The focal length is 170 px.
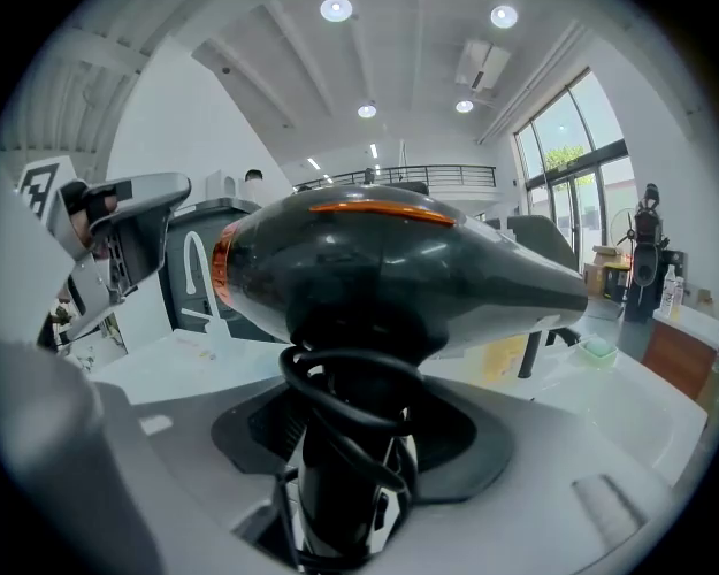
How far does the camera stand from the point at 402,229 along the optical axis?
0.068m

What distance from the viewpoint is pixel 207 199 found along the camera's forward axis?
1548mm

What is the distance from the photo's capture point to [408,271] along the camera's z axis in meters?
0.068

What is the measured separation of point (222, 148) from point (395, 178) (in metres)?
5.196

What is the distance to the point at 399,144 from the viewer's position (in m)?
4.825

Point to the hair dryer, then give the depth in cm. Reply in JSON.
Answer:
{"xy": [392, 270], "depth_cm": 6.8}

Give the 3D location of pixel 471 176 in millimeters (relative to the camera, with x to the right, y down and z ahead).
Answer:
(3764, -3749, 4678)

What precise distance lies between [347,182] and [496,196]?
17.311ft

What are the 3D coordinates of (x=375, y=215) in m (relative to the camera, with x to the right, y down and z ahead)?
(0.007, -0.029, 0.068)

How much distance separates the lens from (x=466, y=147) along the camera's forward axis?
4.308 m

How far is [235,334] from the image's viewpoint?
2.310ft

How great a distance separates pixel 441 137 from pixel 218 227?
677.2 cm

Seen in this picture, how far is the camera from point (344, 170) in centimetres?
576.8

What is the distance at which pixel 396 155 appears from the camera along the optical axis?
5.174 meters

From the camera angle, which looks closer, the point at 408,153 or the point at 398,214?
the point at 398,214

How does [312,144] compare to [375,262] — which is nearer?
[375,262]

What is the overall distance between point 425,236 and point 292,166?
7324mm

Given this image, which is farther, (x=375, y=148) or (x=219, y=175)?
(x=375, y=148)
